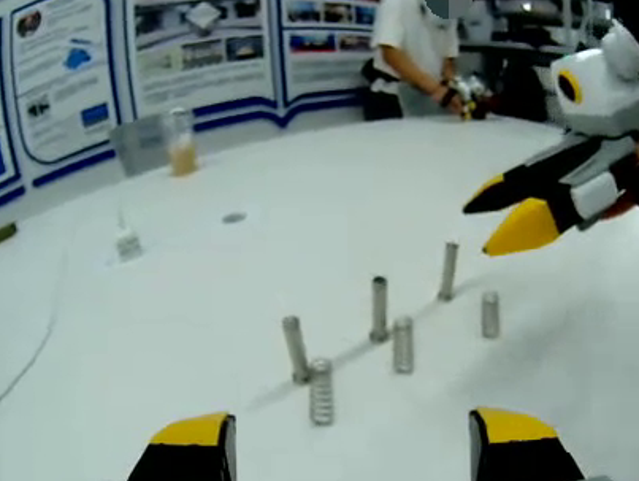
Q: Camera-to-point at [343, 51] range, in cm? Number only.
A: 228.5
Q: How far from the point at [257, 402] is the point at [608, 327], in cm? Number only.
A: 32.4
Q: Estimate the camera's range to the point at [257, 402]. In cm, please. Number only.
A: 22.1
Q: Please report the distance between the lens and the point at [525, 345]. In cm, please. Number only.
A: 23.4
